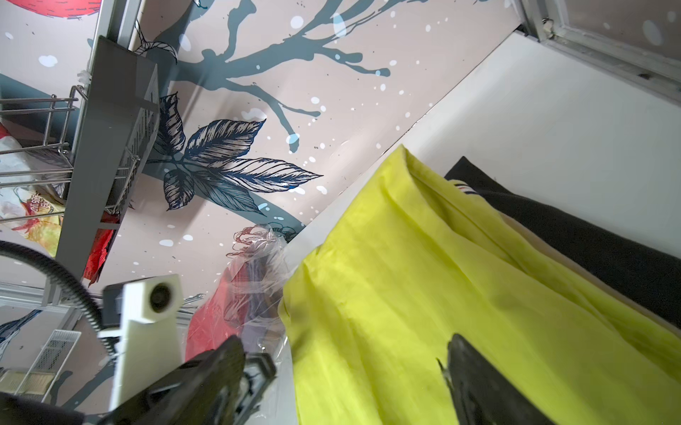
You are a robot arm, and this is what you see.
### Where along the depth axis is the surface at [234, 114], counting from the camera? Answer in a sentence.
The distance from the camera to the surface at [234, 114] is 44.7 centimetres.

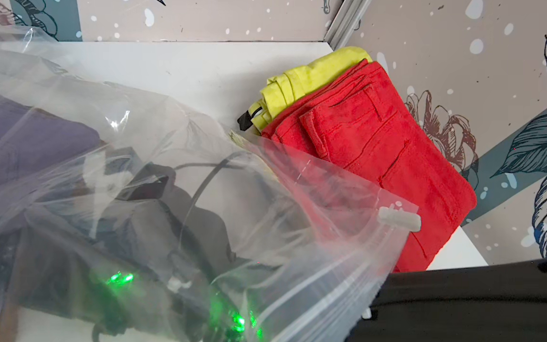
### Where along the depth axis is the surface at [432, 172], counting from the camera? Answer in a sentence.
The distance from the camera to the surface at [432, 172] is 46.5 centimetres.

